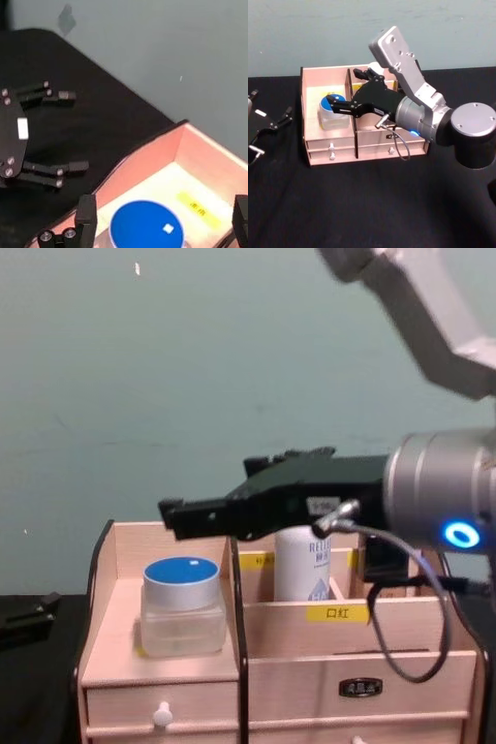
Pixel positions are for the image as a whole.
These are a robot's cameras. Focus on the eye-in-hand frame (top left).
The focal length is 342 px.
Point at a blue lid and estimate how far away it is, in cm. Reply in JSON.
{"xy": [145, 230], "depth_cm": 23.6}
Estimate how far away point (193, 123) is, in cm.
57.3
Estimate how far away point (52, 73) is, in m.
0.653
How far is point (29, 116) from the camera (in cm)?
53.4
